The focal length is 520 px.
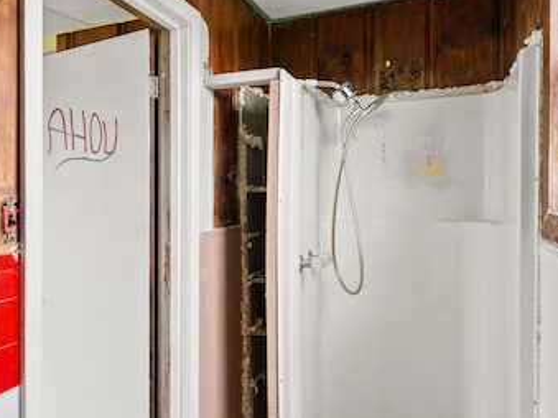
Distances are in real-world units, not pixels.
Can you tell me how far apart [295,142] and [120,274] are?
776mm

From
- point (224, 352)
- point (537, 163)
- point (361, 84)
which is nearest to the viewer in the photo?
point (537, 163)

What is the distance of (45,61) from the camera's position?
185 cm

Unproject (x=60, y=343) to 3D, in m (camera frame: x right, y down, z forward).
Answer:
(-0.85, 0.52, 1.88)

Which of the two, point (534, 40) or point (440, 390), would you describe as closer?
point (534, 40)

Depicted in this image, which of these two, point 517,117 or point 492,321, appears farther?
point 492,321

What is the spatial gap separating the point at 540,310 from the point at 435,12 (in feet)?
4.46

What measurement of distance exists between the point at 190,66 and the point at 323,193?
35.5 inches

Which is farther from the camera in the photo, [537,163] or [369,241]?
[369,241]

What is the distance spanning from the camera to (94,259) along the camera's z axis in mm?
1806

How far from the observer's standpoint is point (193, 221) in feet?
5.74

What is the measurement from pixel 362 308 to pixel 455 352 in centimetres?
40

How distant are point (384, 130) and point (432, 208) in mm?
384

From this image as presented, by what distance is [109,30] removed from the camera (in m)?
2.05

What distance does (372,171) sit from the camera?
7.76ft

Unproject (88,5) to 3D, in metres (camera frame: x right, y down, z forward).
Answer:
(-0.70, -0.74, 1.82)

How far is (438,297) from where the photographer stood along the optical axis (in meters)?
2.30

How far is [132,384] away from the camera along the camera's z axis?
173cm

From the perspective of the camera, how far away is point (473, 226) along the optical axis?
2241 millimetres

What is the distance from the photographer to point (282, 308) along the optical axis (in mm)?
1820

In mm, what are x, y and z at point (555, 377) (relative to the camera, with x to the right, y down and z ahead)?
(657, 414, 1370)

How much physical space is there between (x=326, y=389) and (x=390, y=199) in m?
0.89

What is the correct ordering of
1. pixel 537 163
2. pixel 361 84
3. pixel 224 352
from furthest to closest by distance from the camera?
pixel 361 84, pixel 224 352, pixel 537 163
